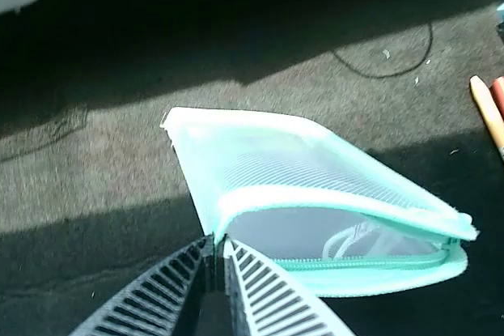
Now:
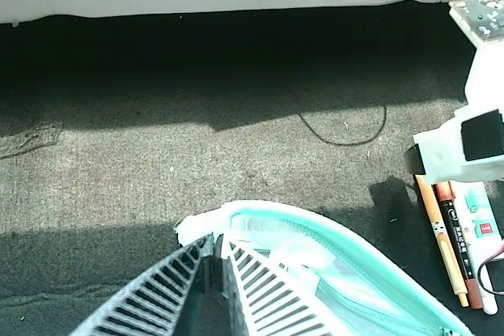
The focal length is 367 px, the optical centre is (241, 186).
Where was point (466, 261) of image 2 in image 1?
out of view
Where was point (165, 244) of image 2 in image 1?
hidden
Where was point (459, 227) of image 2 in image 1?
out of view
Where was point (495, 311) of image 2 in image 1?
out of view
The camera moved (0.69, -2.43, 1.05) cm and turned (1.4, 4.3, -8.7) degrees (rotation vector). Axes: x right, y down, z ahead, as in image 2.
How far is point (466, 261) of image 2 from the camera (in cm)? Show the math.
Match in image 1: out of view, so can't triangulate
Estimated depth: about 29.7 cm
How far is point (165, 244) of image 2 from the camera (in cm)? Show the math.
Match in image 1: hidden, so can't triangulate
Estimated depth: about 28.2 cm
